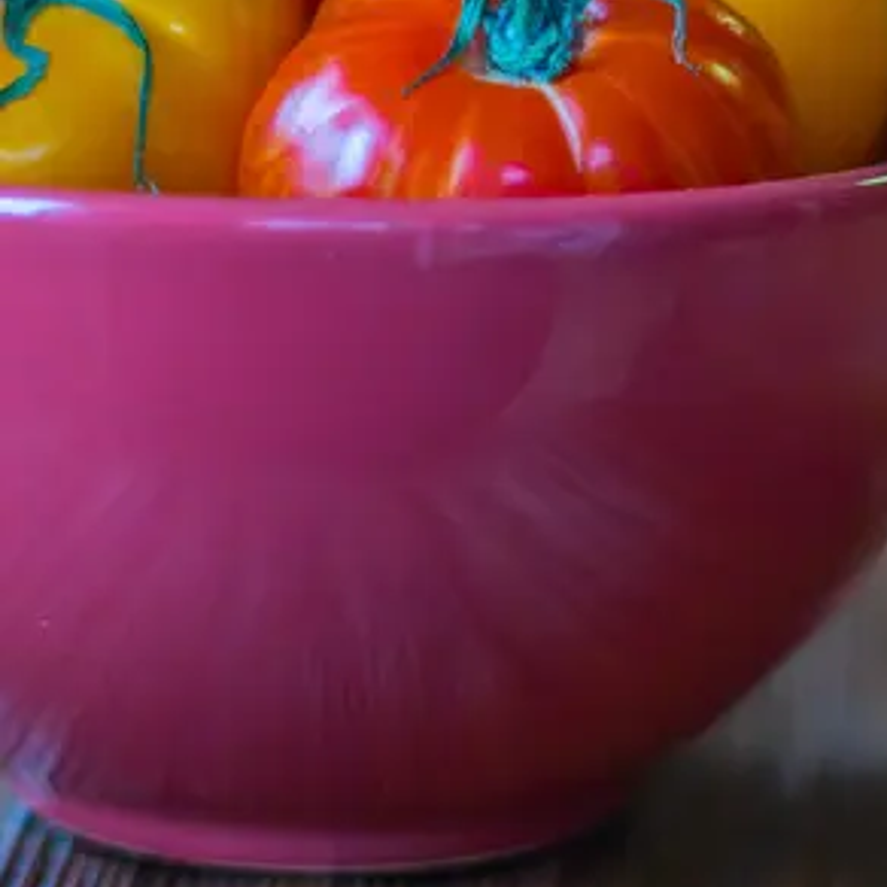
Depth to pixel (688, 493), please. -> 17.1 in
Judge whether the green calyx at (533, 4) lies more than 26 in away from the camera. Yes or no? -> no
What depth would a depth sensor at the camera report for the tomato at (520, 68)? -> 17.7 in
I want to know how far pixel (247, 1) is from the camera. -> 18.4 in
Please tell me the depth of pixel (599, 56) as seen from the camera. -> 17.7 in
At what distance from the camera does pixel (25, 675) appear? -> 17.6 in
